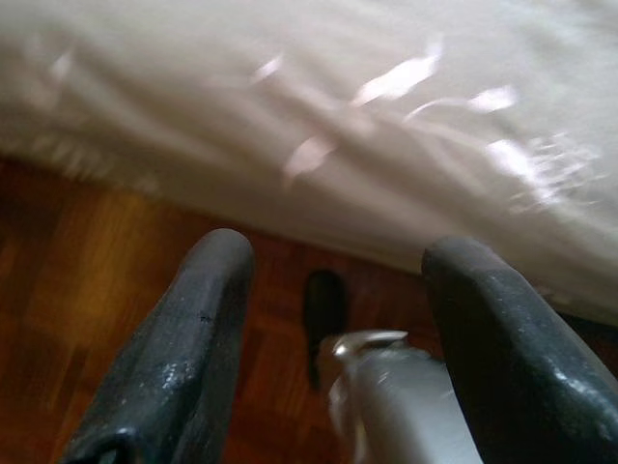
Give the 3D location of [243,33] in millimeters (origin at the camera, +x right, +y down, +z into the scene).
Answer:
(-44, -134, 261)

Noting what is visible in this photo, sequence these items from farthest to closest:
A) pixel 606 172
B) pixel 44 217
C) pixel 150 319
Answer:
pixel 44 217 → pixel 606 172 → pixel 150 319

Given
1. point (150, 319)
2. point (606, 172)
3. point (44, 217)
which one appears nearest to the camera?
point (150, 319)

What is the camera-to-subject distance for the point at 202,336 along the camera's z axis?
0.061 meters

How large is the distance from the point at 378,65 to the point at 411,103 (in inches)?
1.36

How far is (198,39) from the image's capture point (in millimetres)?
262

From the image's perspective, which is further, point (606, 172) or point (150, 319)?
point (606, 172)

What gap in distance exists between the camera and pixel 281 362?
727mm

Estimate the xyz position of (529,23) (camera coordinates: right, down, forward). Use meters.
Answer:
(0.147, -0.138, 0.253)

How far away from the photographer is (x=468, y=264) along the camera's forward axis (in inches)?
3.20

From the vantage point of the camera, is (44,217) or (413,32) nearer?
(413,32)

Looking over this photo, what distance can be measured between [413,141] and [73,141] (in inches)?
10.01

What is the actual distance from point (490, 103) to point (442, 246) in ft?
0.650

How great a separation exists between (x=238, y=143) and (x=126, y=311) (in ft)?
2.078

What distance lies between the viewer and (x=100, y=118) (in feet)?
0.924

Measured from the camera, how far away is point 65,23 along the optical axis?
0.267 metres

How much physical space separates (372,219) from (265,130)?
0.324 ft

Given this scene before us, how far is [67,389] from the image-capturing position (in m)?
0.773

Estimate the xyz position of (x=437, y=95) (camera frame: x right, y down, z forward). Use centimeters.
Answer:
(8.6, -9.0, 25.3)

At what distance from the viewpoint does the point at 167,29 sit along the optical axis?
10.35 inches

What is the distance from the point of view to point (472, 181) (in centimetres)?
25.3

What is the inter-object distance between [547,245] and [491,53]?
0.134 metres

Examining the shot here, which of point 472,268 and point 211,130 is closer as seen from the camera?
point 472,268
